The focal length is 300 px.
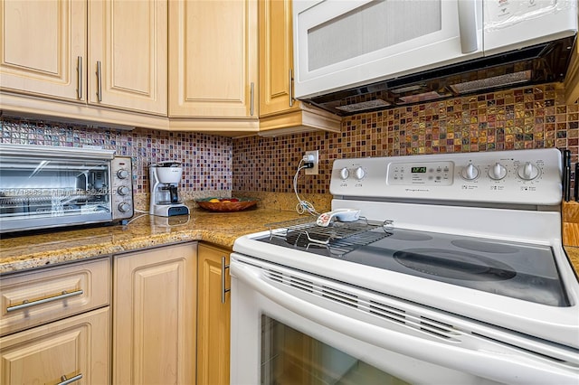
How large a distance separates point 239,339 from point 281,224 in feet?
1.27

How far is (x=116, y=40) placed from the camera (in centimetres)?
118

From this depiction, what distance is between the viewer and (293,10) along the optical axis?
3.77ft

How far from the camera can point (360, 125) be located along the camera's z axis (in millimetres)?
1350

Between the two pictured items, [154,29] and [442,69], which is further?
[154,29]

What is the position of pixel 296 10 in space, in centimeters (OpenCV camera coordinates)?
(3, -70, 114)

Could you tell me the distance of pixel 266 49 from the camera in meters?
1.31

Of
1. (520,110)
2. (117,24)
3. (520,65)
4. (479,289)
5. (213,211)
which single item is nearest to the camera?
(479,289)

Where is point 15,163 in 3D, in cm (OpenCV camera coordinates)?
(-84, -9, 91)

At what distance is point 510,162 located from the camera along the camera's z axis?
909mm

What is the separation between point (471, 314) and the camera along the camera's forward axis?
1.51 feet

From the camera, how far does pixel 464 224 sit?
3.22 ft

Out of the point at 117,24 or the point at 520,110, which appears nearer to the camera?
the point at 520,110

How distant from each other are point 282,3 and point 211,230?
3.19ft

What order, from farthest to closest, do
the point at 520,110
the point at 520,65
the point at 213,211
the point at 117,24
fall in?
the point at 213,211 → the point at 117,24 → the point at 520,110 → the point at 520,65

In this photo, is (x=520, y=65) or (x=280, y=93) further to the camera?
(x=280, y=93)

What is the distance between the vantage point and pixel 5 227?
2.85 feet

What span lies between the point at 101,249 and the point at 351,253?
26.9 inches

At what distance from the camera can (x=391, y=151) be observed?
1.25 meters

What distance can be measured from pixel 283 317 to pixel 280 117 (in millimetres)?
841

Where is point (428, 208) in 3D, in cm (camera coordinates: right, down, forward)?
(49, 6, 105)

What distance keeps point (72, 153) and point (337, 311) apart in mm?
994

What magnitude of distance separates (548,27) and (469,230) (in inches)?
22.9
